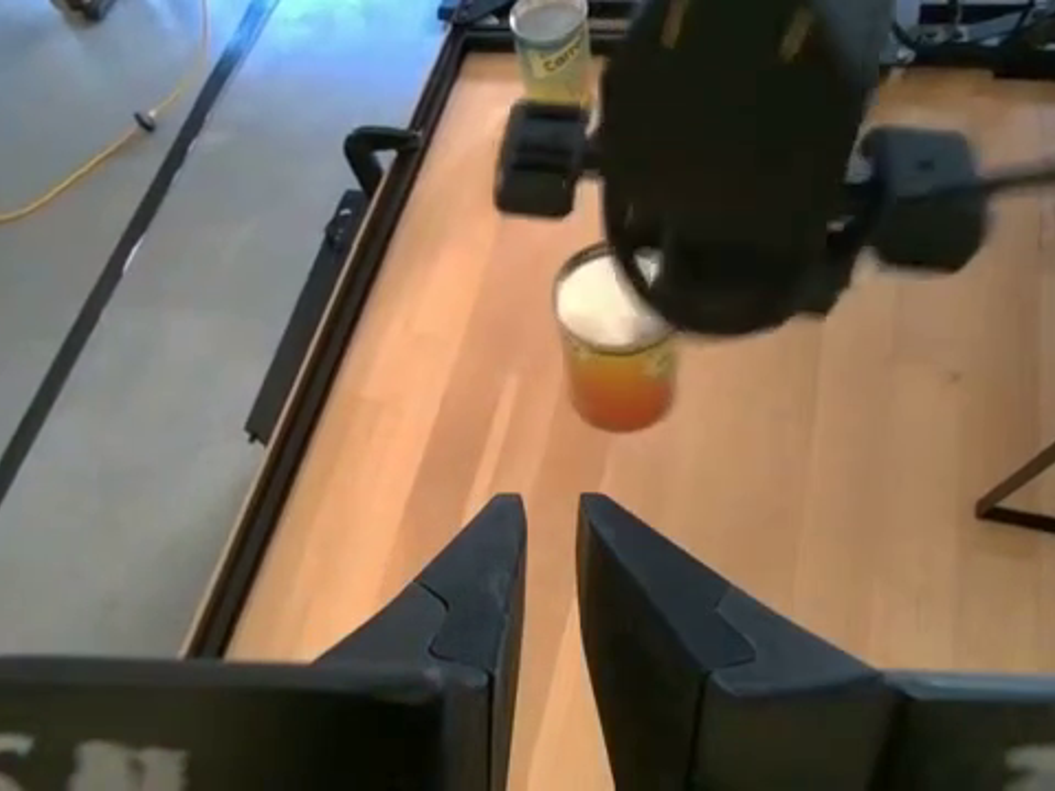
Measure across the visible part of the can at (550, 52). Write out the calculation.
Real span ≈ 6.5 cm
Opposite edges: (517, 52), (590, 52)
Apparent span = 590 − 517 = 73 px
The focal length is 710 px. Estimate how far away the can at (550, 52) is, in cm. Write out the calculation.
Distance = focal length × real span ÷ apparent span = 710 × 6.5 ÷ 73 = 63.2 cm
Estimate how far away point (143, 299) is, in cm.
182.8
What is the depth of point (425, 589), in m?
0.07
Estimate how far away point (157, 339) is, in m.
1.76
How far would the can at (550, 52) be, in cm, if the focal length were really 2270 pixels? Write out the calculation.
Distance = focal length × real span ÷ apparent span = 2270 × 6.5 ÷ 73 = 202.1 cm
